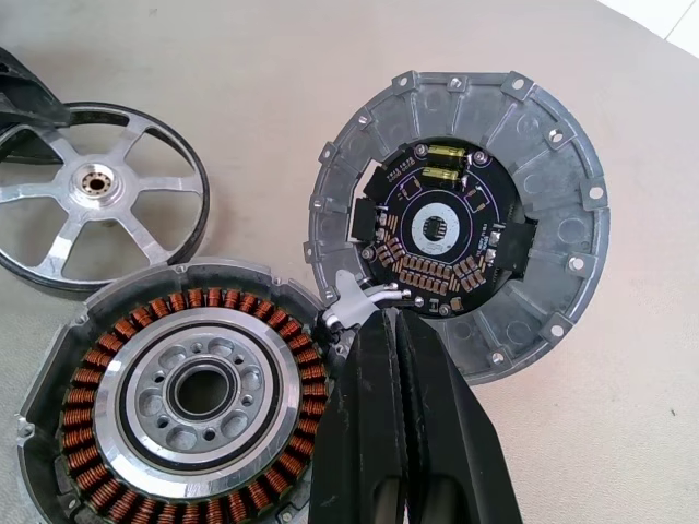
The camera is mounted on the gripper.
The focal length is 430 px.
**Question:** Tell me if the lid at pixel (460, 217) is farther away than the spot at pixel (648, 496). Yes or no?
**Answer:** No

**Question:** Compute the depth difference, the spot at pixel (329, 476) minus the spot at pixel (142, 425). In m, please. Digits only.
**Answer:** -0.062

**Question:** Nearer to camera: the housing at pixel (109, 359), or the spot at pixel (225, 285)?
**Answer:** housing at pixel (109, 359)

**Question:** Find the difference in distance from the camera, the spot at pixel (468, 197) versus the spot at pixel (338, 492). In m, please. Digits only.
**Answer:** 0.066

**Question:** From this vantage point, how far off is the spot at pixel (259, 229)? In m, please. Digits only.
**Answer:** 0.211

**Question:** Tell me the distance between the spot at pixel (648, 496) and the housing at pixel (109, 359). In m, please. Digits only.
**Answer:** 0.202

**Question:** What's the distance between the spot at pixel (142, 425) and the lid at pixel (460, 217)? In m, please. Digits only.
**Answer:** 0.110

